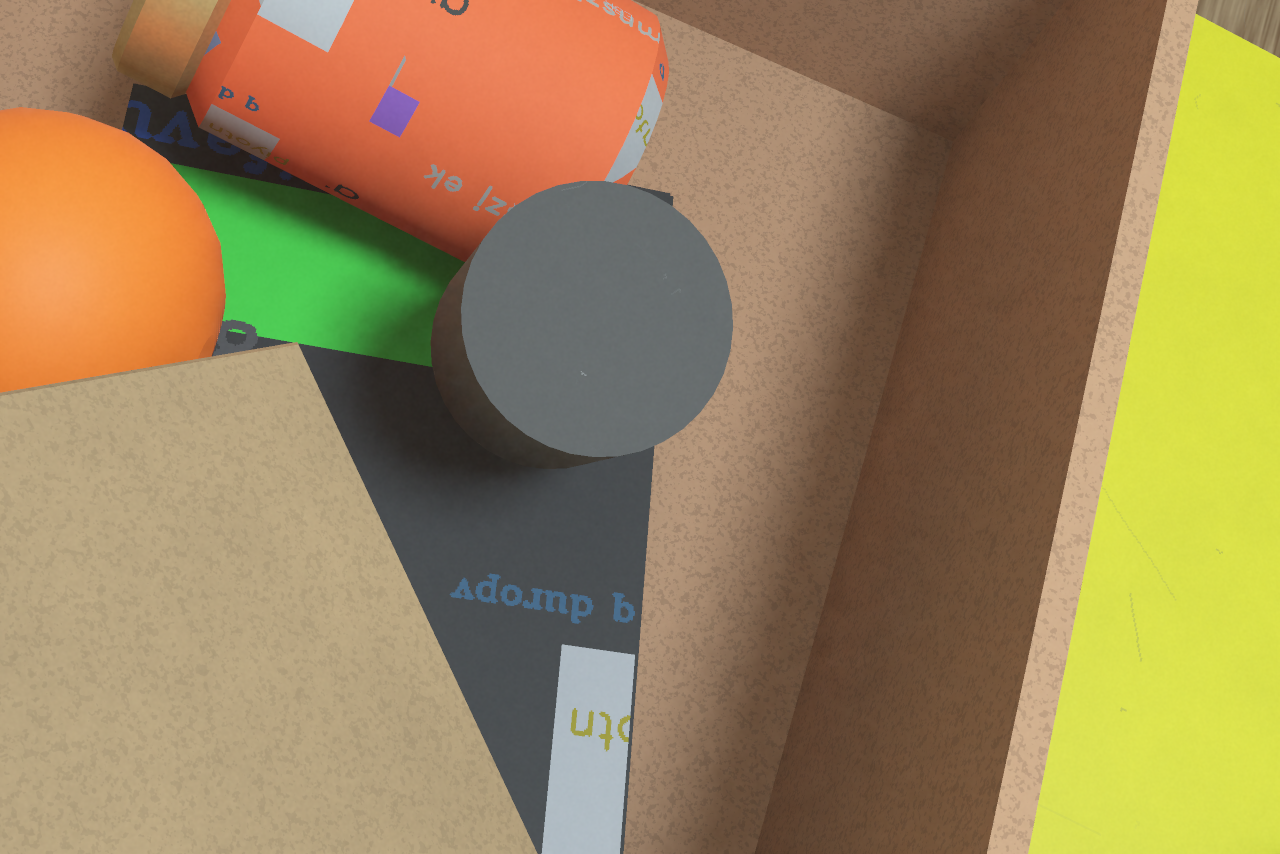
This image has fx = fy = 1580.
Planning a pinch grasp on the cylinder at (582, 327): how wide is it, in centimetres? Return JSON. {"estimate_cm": 4.6}
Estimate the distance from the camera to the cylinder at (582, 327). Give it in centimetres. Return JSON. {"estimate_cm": 26.6}
